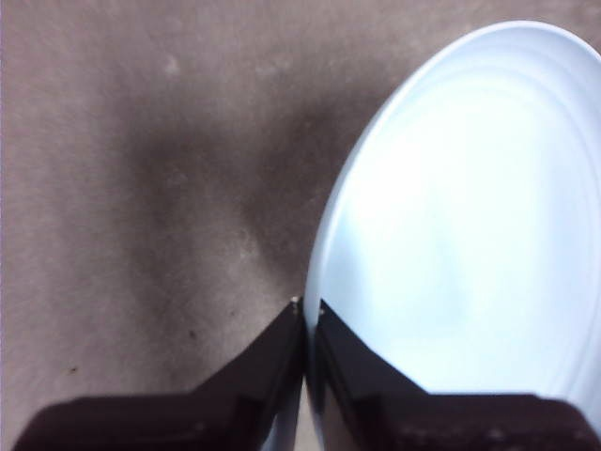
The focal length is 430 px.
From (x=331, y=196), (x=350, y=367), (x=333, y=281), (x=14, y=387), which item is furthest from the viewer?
(x=14, y=387)

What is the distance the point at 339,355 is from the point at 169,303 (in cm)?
22.2

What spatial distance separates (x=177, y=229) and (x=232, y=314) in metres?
0.071

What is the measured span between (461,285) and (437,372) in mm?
38

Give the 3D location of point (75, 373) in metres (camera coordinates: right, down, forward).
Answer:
(-0.146, 0.093, 0.270)

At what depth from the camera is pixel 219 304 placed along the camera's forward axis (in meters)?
0.294

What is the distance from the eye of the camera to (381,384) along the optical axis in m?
0.082

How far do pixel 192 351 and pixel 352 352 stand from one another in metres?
0.216

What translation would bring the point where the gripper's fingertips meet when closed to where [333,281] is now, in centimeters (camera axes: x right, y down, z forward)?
(0.9, -0.8, 1.4)

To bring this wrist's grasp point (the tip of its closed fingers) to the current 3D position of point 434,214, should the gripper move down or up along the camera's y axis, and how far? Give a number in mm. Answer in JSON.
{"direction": "up", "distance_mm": 32}

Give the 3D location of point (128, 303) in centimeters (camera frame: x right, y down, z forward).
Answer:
(-12.0, 5.2, 28.5)

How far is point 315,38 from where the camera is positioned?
356 millimetres

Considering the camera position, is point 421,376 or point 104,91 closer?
point 421,376

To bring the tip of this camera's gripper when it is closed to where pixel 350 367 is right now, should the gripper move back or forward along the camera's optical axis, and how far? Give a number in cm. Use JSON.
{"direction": "back", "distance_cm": 4.5}

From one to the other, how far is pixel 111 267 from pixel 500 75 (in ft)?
0.839

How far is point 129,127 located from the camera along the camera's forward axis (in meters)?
0.314

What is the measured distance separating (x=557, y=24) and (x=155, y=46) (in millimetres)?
360

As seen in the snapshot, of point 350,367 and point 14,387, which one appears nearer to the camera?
point 350,367

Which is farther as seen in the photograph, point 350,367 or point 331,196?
point 331,196

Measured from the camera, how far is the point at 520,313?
0.657 ft

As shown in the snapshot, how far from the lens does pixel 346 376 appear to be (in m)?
0.084

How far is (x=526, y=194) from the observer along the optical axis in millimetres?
195

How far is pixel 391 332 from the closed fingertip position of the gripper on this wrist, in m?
0.049

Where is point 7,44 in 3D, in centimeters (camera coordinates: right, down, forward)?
(-22.3, -13.5, 31.5)

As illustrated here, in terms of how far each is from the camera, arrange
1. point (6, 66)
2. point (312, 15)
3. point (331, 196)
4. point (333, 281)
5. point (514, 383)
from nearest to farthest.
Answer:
point (331, 196) < point (333, 281) < point (514, 383) < point (6, 66) < point (312, 15)

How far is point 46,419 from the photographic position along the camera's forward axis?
0.178 feet

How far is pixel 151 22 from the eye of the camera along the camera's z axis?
1.103ft
